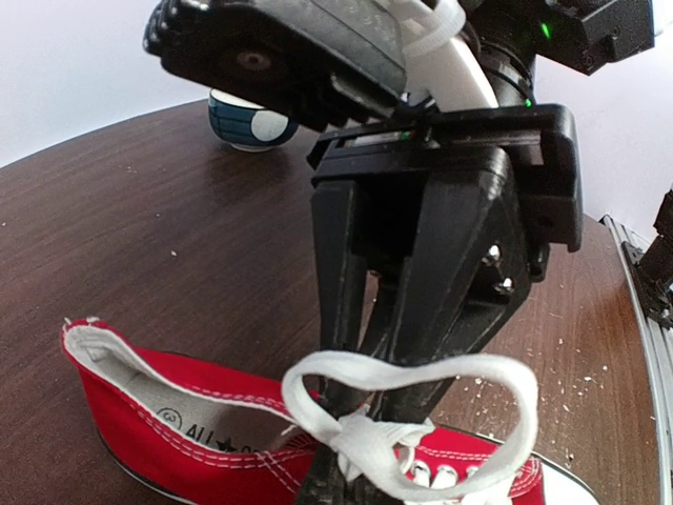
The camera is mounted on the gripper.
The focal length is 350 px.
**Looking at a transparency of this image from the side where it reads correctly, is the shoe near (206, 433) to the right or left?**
left

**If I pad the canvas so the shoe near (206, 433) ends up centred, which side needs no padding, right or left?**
right

